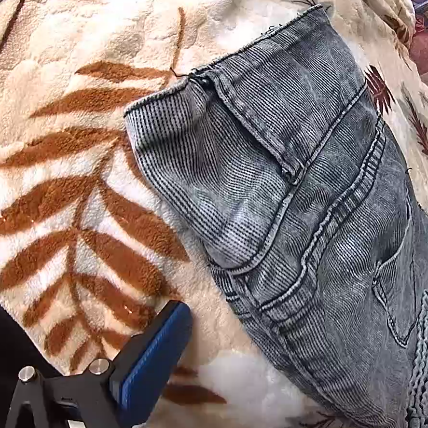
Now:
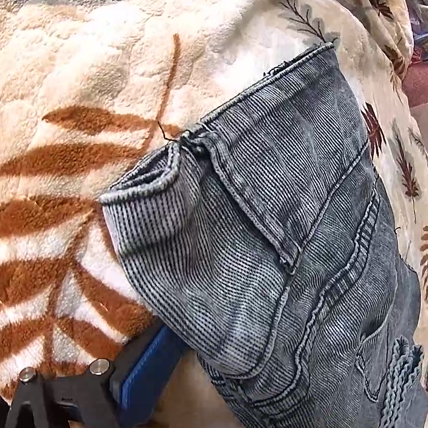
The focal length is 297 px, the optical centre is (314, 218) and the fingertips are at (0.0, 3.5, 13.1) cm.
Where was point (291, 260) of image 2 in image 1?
[292, 171]
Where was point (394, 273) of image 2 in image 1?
[404, 201]
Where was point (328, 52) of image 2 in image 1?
[317, 11]
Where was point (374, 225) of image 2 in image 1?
[380, 158]
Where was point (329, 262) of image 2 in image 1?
[335, 182]
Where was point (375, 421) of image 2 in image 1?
[405, 368]
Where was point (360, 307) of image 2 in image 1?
[370, 225]
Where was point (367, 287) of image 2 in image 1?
[375, 207]
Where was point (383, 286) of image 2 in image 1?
[392, 207]
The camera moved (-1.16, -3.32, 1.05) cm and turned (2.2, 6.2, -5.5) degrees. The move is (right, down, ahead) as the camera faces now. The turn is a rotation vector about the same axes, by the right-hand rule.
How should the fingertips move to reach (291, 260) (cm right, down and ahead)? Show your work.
In image 1: (292, 171)
Lens distortion: small
Corrected for the turn = (292, 171) rotated by (-2.2, -6.2, 5.5) degrees = (264, 179)
Disparity in y = 179 - 260 = -81 px
Pixels from centre = 179 - 218 = -39 px
Depth = (focal length × move down - pixels from centre × move ahead) / disparity = (297 × (-3.32) - (-39) × 1.05) / (-81) = (-986.04 - (-40.95)) / (-81) = -945.09 / (-81) = 11.7 cm
Right of the camera = (x - centre x) × depth / focal length = (291 - 314) × 11.7 / 297 = -0.9 cm
Down from the camera = (y - centre y) × depth / focal length = (260 - 218) × 11.7 / 297 = 1.7 cm
Offset = (right, down, depth) - fingertips = (-0.9, 1.7, 11.7) - (0.0, 3.5, 13.1) = (-0.9, -1.8, -1.4) cm
Would closing now pinch that exact spot? no
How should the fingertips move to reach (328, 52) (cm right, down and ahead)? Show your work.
In image 1: (317, 11)
Lens distortion: too large to triangulate
Depth ≈ 16.3 cm
Right of the camera ≈ 0.8 cm
Down from the camera ≈ -10.2 cm
Offset = (right, down, depth) - fingertips = (0.8, -10.2, 16.3) - (0.0, 3.5, 13.1) = (0.8, -13.7, 3.2) cm
Would closing now pinch that exact spot? no
